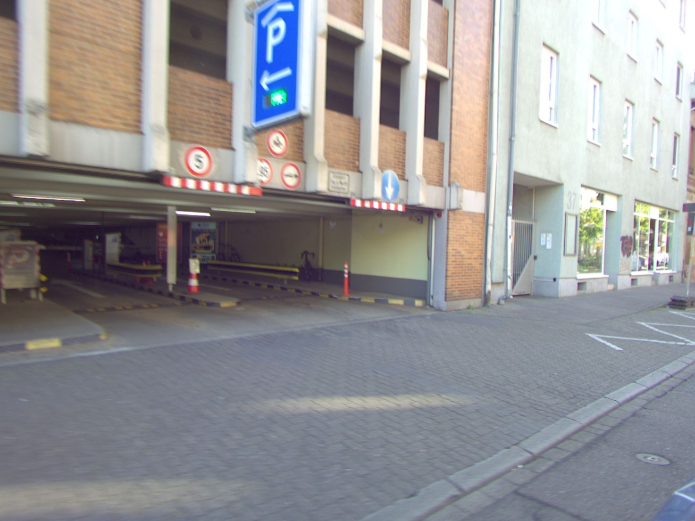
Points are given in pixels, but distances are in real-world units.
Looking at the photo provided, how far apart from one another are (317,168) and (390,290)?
510 cm

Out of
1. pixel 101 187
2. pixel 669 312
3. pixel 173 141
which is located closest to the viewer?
pixel 173 141

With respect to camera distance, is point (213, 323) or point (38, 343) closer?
point (38, 343)

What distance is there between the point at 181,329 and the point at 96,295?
4.40 m

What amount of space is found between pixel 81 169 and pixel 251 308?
3.99m

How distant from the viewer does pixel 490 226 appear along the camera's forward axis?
36.7 feet

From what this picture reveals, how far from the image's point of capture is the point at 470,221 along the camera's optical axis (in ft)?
35.4

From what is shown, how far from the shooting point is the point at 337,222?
14.9 metres

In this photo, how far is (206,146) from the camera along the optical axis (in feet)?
20.5

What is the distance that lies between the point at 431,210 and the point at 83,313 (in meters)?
7.24

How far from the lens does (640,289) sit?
1678cm

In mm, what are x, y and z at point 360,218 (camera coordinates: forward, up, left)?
(12852, 1105, -351)

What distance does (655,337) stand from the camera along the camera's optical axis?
8.70 metres

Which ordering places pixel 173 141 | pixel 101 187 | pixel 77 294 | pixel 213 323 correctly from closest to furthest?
1. pixel 173 141
2. pixel 213 323
3. pixel 101 187
4. pixel 77 294

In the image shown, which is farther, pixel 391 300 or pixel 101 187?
pixel 391 300

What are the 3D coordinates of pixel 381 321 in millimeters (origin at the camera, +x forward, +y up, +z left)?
(8352, -1038, -592)

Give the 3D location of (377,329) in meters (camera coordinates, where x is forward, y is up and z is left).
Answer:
(7.74, -1.08, -0.48)

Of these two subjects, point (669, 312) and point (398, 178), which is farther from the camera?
point (669, 312)

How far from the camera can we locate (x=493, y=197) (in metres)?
11.2

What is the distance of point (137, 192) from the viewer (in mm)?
9431

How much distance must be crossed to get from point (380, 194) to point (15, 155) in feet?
18.0

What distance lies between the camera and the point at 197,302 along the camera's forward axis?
9374 millimetres

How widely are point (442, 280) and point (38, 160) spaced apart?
7835 mm
